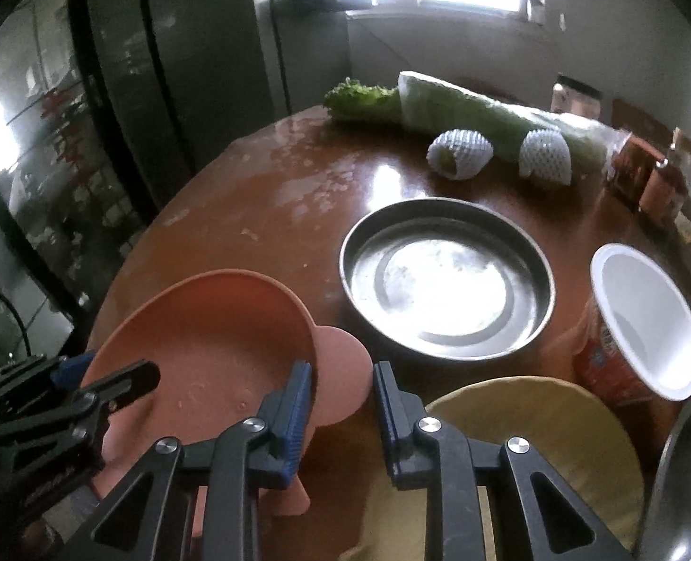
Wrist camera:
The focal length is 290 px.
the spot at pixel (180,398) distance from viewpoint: 136 mm.
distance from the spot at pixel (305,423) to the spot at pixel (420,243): 156 mm.
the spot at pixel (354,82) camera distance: 357 mm.
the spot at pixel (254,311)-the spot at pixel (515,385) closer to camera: The spot at pixel (515,385).
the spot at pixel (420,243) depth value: 211 mm.
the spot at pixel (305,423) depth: 96 mm.
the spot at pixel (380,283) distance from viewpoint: 188 mm.
